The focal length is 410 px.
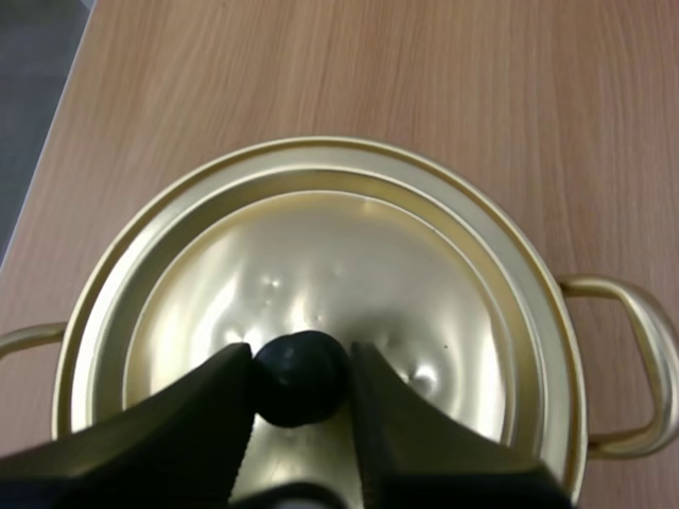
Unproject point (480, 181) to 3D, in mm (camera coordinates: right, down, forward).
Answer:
(71, -38, 220)

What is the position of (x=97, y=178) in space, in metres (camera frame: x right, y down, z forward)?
(-0.150, -0.045, 0.246)

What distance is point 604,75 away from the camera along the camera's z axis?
0.23 metres

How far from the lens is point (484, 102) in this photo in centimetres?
23.2

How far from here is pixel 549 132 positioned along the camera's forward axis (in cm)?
22.3

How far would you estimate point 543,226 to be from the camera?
0.21m

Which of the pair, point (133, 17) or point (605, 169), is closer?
point (605, 169)

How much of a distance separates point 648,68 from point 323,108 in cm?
18.3

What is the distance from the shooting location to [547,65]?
0.23 m

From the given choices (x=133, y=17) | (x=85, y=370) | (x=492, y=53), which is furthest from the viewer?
(x=133, y=17)

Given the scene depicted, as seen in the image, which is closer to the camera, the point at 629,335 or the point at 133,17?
the point at 629,335

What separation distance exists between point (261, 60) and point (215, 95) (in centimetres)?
3.6

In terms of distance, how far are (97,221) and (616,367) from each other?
285 mm

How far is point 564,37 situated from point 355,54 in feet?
0.40

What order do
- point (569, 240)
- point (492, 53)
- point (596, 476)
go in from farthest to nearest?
point (492, 53), point (569, 240), point (596, 476)

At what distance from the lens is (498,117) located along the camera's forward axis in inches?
8.99

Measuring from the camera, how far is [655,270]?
200mm

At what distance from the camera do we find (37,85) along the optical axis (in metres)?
1.21

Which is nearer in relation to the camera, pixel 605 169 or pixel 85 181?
pixel 605 169

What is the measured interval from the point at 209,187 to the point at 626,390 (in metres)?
0.20

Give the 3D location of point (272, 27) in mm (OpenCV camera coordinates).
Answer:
(-48, -145, 261)

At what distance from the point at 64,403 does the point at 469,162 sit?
0.686 feet

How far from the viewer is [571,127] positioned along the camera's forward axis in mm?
223
